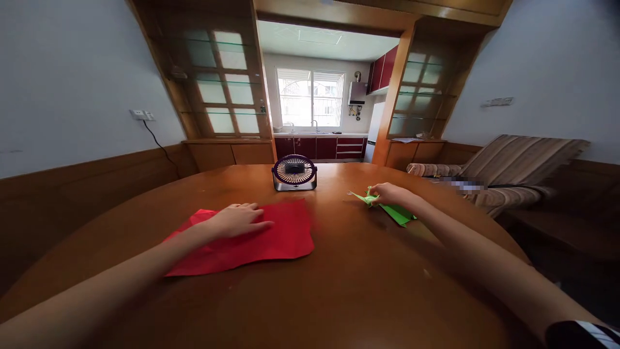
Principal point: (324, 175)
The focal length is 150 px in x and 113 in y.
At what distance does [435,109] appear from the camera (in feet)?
6.800

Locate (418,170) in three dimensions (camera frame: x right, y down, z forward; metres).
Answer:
(0.979, -0.074, 1.606)

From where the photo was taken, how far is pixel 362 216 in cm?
44.2

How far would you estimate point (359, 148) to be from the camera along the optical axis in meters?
3.432

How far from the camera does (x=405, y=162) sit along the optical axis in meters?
1.998

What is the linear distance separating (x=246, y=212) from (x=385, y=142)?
6.657 ft

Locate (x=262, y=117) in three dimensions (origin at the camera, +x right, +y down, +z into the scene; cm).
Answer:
(-70.7, -88.7, 178.0)

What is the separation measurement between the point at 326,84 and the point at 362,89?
1448mm

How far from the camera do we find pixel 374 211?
1.520 ft

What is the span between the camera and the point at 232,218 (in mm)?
295

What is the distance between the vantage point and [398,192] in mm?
349

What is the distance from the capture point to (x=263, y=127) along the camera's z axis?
1.819 metres

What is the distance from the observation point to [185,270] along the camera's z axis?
242 millimetres

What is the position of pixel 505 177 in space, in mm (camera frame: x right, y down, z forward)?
(1539, 27, 1314)

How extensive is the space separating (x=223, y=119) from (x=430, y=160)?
2.692 m

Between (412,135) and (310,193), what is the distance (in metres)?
2.264
